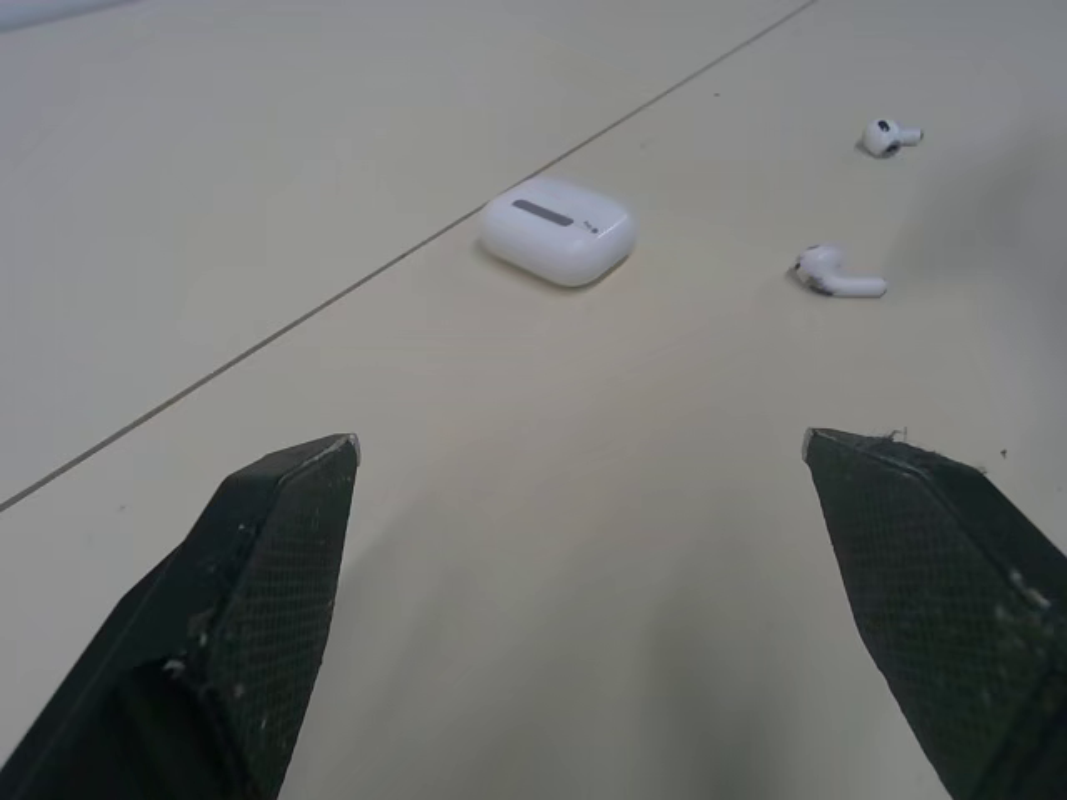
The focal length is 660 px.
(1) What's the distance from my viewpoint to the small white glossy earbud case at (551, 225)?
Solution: 223 millimeters.
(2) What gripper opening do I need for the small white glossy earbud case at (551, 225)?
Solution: 51 millimeters.
